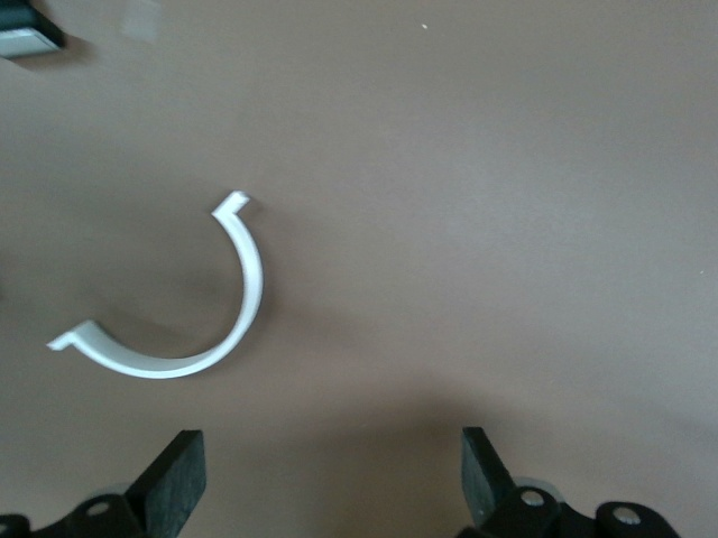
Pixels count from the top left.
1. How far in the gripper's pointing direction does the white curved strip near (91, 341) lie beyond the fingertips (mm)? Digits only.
184
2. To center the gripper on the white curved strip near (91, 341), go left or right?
left
